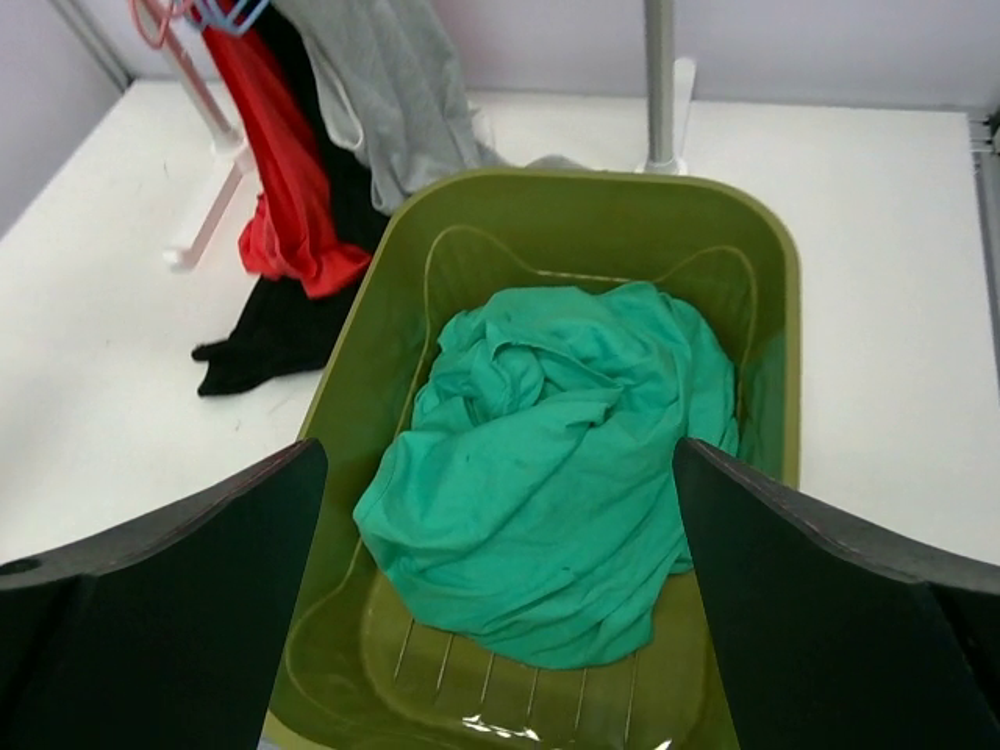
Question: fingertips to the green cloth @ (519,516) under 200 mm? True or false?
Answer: False.

